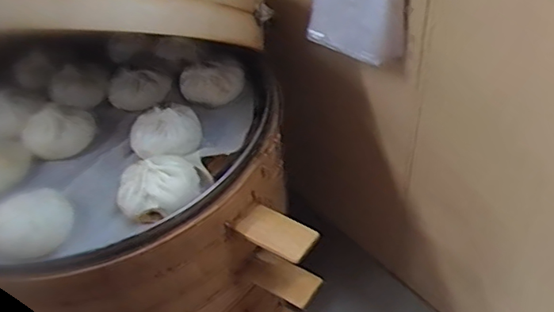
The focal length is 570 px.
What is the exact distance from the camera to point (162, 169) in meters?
0.642

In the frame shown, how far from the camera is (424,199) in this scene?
0.792 metres

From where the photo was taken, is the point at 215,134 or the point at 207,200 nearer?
the point at 207,200

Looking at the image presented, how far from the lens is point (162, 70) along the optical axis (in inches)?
31.60

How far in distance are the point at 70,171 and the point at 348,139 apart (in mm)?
379

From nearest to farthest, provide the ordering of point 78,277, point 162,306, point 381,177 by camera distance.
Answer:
point 78,277
point 162,306
point 381,177

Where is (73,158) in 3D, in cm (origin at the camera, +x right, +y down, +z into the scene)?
(-25.4, 0.3, 70.9)

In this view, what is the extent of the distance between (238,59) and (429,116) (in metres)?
0.260

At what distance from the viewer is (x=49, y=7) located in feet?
1.849

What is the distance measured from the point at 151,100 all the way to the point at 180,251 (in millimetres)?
286

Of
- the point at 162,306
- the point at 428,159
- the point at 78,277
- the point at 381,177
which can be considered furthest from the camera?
the point at 381,177

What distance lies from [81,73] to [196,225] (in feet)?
1.060

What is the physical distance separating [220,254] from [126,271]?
0.111m

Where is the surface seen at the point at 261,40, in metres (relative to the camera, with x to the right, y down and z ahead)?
(-0.021, -0.149, 0.741)

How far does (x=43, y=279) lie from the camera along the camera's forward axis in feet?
1.837

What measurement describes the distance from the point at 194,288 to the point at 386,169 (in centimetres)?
33.4

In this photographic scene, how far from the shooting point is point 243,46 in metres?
0.727

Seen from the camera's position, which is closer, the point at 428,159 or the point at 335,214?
the point at 428,159

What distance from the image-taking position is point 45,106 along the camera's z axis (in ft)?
2.340

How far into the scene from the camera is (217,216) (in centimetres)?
60.1

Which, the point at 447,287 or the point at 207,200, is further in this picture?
the point at 447,287

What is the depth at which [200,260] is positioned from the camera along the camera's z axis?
24.43 inches

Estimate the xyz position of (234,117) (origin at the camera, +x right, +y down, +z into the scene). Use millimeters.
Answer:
(-58, -52, 777)
